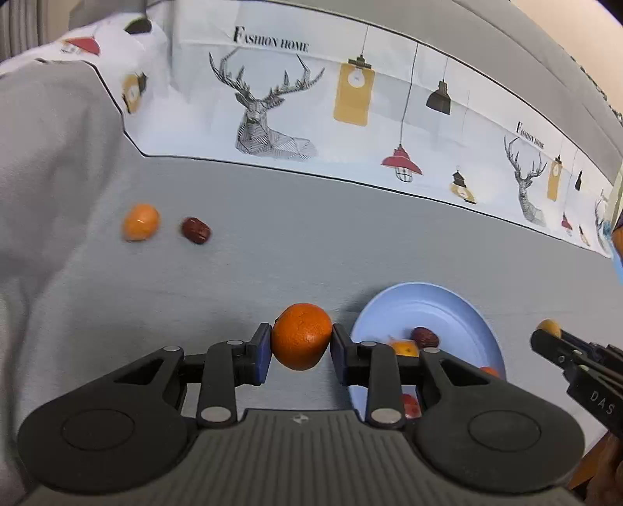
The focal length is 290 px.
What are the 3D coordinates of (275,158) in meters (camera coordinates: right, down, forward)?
(-0.040, -0.150, 0.407)

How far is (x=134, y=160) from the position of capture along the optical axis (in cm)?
33.0

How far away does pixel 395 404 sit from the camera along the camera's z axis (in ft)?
0.210

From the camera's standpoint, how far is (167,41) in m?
0.338

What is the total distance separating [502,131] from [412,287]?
0.494 meters

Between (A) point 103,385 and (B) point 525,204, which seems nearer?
(A) point 103,385

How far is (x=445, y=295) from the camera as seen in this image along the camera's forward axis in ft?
0.994

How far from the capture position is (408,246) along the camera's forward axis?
1.209 ft

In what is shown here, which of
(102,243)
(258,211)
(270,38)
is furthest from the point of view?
(270,38)

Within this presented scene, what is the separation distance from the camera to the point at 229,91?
0.411 meters

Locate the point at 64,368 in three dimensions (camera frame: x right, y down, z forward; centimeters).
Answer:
(-21.1, 9.6, 17.7)

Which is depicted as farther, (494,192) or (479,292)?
(494,192)

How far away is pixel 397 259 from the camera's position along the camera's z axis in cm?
35.0

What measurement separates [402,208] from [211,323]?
317mm

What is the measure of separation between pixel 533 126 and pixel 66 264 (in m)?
0.912

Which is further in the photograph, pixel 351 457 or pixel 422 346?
pixel 422 346

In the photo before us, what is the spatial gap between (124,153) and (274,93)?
256mm

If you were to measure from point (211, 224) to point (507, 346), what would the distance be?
16.18 inches

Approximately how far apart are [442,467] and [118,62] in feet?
1.499

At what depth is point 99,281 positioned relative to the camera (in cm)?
23.6

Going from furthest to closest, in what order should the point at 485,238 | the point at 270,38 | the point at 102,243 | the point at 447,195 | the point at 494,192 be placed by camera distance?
1. the point at 494,192
2. the point at 447,195
3. the point at 485,238
4. the point at 270,38
5. the point at 102,243

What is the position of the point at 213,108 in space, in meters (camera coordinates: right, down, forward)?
(-0.146, -0.247, 0.411)

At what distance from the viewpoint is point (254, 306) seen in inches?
10.55
